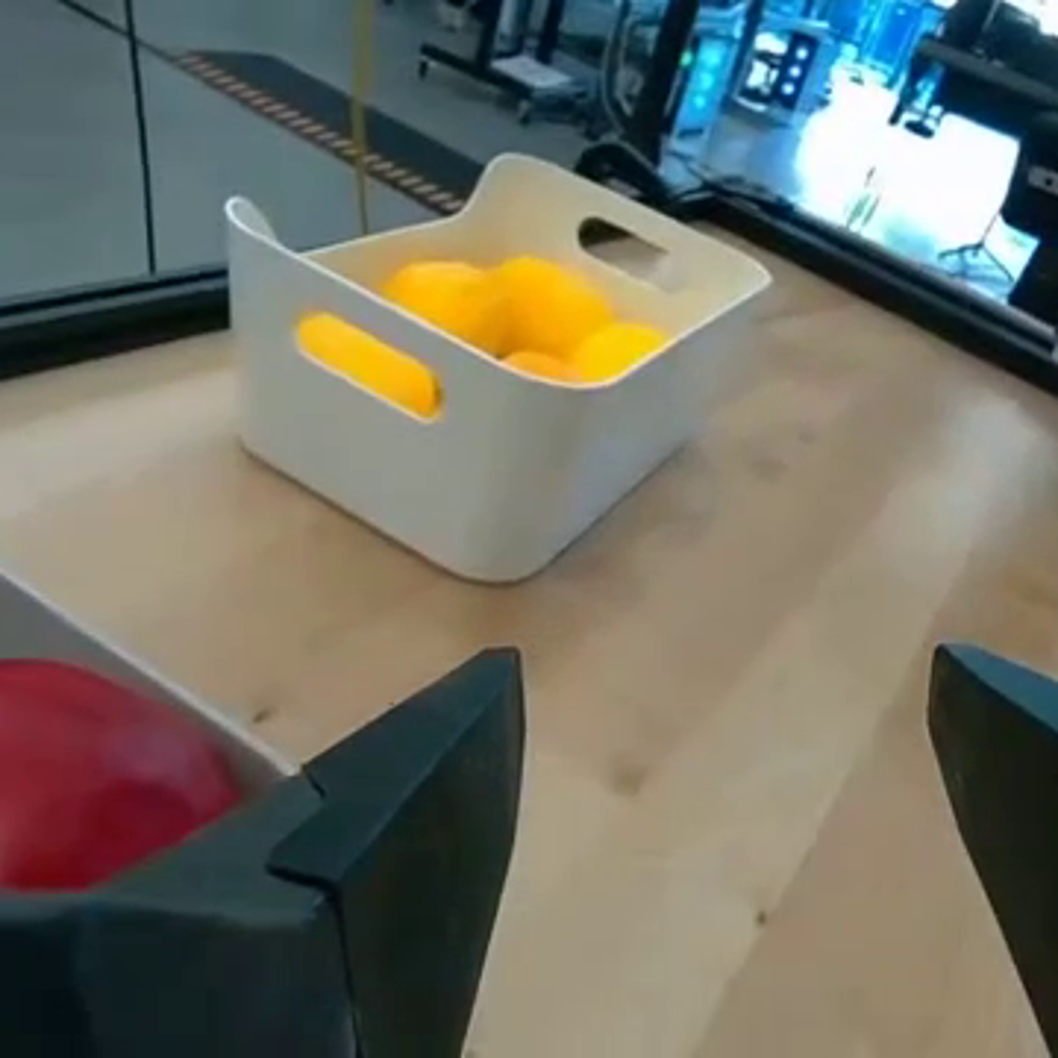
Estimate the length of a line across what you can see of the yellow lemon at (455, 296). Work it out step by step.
Physical size ≈ 4.6 cm
Opposite edges: (401, 269), (506, 322)
Size in pixels = √((506 - 401)² + (322 - 269)²) = 118 px
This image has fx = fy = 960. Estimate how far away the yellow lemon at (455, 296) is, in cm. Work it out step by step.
Distance from the camera = focal length · physical size / size in pixels = 960 · 4.6 / 118 = 37.4 cm
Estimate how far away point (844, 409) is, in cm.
52.8
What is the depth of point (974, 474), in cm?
51.1
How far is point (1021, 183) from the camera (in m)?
0.54
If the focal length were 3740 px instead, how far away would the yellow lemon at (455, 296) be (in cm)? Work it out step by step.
Distance from the camera = focal length · physical size / size in pixels = 3740 · 4.6 / 118 = 145.8 cm
